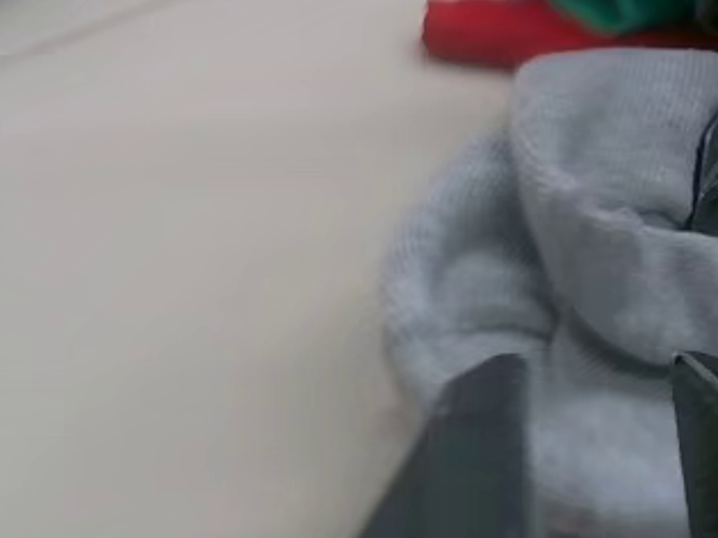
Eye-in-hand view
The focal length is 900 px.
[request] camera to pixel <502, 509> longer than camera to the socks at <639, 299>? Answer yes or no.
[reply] No.
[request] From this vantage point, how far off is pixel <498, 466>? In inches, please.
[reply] 2.7 in.
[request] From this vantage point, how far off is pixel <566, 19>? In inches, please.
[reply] Close to 14.3 in.
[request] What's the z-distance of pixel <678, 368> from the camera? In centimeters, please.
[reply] Its depth is about 9.1 cm.
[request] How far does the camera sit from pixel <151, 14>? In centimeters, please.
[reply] Looks like 40.0 cm.
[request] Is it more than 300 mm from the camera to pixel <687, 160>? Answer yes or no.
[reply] No.
